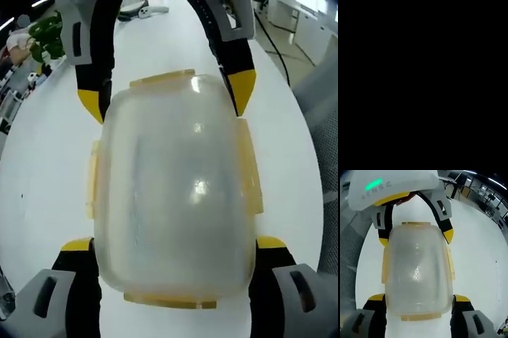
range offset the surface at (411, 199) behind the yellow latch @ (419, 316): 247mm.
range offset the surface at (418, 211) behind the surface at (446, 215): 183mm.
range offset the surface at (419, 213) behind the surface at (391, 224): 146mm.
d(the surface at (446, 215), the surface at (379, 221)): 111mm.
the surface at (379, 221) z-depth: 102mm.
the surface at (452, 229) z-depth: 118mm.
